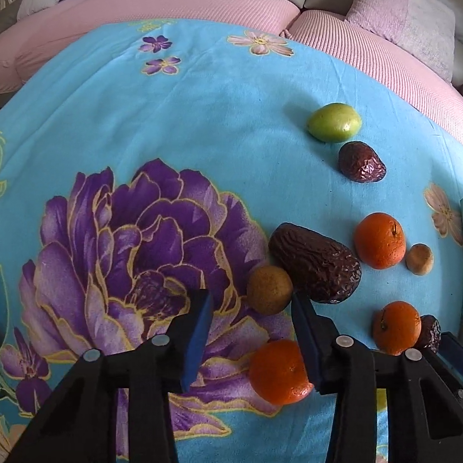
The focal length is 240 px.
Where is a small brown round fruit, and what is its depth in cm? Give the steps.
Location: (270, 286)
Endpoints: (269, 265), (269, 315)
Size in pixels = 315 − 265 = 50 px
Actual size ≈ 2.7 cm
Distance = focal length × actual size / size in pixels = 240 × 2.7 / 50 = 13.0 cm
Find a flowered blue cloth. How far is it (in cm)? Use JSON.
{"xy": [141, 171], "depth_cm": 14.2}
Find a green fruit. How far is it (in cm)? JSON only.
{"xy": [336, 122], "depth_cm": 17.2}
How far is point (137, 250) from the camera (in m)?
0.124
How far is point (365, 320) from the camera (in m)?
0.138
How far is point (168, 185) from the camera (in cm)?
14.3
